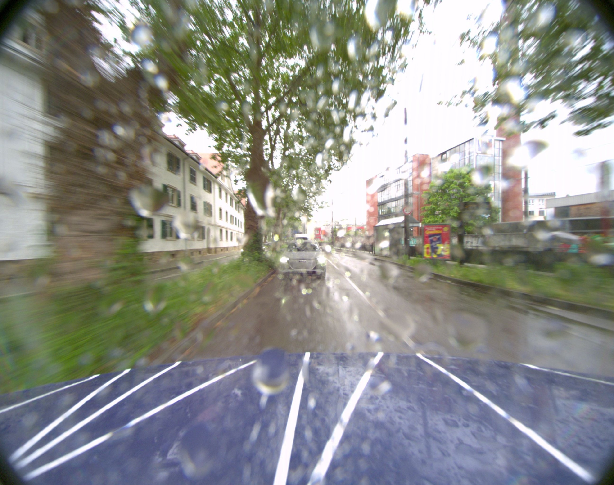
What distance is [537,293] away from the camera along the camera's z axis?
5506 millimetres

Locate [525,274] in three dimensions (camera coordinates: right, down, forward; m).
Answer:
(8.19, 1.11, 8.15)

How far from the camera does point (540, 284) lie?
21.5 feet

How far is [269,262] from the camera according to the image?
11.0m

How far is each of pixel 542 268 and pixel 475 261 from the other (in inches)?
98.1

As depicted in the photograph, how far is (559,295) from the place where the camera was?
18.4 ft

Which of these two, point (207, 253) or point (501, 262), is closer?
point (501, 262)

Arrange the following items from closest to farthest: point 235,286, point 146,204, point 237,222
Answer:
1. point 146,204
2. point 235,286
3. point 237,222

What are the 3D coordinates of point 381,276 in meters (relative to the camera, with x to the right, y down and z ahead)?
(3.49, 1.47, 10.19)

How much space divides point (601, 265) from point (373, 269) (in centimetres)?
781

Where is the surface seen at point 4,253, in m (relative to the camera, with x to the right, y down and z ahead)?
(-12.89, 0.36, 9.16)

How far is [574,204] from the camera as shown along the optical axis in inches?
714

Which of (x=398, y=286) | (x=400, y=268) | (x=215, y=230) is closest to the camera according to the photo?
(x=398, y=286)

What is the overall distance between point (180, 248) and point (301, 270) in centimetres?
1612

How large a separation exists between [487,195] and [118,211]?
38845 mm

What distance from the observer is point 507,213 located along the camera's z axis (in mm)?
36465

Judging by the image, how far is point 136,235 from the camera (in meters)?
3.44

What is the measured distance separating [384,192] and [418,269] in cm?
5257

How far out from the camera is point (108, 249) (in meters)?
3.02

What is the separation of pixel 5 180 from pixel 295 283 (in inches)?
518

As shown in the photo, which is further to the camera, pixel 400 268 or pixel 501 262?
pixel 400 268

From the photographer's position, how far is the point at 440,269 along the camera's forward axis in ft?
33.6

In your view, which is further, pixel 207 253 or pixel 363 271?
pixel 207 253
